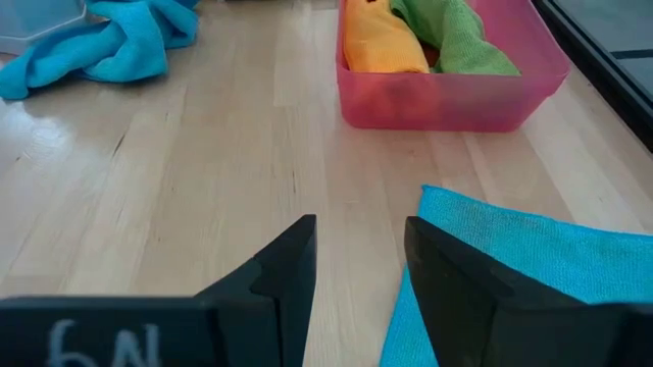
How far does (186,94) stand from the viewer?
0.35 metres

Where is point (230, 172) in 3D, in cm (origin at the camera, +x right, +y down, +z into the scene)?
(-8.3, -1.0, 28.9)

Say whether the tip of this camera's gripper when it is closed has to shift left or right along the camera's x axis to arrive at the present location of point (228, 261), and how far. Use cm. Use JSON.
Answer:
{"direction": "left", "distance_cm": 8.1}

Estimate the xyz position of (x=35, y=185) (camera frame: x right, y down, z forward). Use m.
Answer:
(-0.253, 0.001, 0.286)

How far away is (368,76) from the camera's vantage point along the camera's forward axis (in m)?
0.27

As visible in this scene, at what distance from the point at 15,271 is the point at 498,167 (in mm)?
387

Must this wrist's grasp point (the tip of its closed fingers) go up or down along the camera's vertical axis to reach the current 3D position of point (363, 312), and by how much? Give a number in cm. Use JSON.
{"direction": "down", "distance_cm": 6.6}

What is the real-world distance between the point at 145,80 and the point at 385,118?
269 millimetres

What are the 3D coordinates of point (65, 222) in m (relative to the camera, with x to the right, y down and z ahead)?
(-0.208, 0.031, 0.263)

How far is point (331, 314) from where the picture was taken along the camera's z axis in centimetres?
21.9

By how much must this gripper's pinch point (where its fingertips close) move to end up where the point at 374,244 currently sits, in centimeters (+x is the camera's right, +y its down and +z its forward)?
(2.7, 2.6, 13.8)

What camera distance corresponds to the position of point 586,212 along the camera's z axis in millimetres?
259

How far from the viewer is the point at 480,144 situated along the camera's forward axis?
0.30 metres

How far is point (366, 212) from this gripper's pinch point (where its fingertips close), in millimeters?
155

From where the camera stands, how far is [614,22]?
6.534 ft

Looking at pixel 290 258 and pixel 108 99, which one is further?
pixel 108 99

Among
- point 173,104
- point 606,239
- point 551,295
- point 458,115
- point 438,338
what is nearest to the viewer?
point 551,295

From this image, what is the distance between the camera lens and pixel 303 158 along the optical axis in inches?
11.67

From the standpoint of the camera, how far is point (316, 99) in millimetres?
342

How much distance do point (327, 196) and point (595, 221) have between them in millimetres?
209

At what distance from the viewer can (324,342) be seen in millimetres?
209

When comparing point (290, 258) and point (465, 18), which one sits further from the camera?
point (465, 18)

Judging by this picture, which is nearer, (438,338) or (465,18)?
(438,338)

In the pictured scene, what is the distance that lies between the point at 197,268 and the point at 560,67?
33.0 centimetres

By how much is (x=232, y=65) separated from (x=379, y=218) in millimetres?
251

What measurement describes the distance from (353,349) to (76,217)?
0.788ft

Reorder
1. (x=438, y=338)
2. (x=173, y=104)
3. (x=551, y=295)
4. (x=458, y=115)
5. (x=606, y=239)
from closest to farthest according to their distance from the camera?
(x=551, y=295) → (x=438, y=338) → (x=606, y=239) → (x=458, y=115) → (x=173, y=104)
